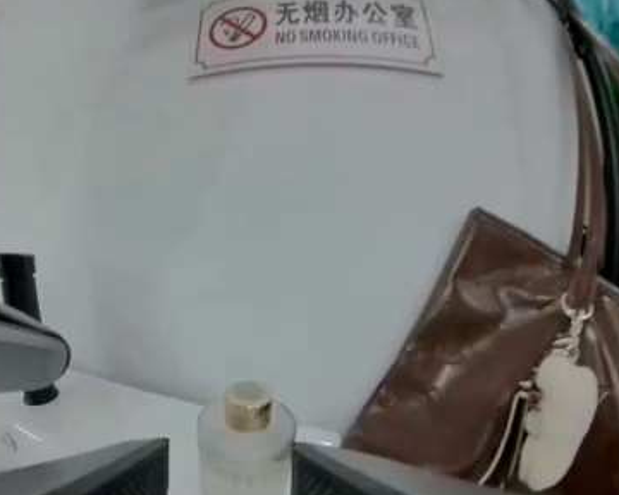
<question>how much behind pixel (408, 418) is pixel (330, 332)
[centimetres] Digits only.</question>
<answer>5.5</answer>
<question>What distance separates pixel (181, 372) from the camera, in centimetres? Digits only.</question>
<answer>24.6</answer>
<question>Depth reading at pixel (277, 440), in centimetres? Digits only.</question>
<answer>12.8</answer>
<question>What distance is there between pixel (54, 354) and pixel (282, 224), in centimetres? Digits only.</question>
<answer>20.8</answer>
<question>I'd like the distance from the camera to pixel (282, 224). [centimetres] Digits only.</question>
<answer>25.0</answer>
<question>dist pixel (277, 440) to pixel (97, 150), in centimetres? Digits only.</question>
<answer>36.7</answer>
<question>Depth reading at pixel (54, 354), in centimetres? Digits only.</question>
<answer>7.5</answer>
